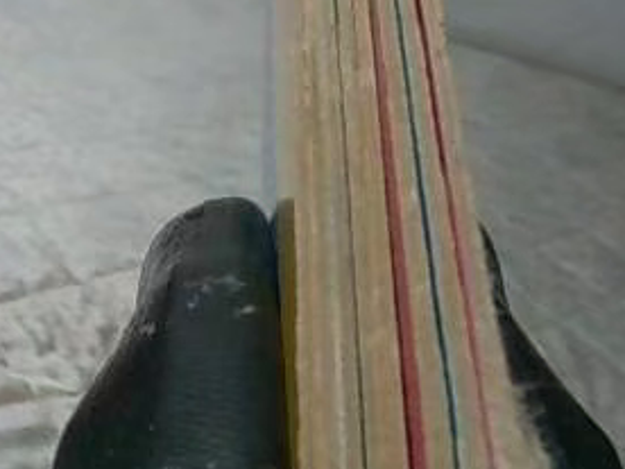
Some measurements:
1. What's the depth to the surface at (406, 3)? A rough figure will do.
I'd estimate 90 mm.
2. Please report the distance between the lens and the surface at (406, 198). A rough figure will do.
About 74 mm.
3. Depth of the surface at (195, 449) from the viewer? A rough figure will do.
It's roughly 63 mm from the lens.
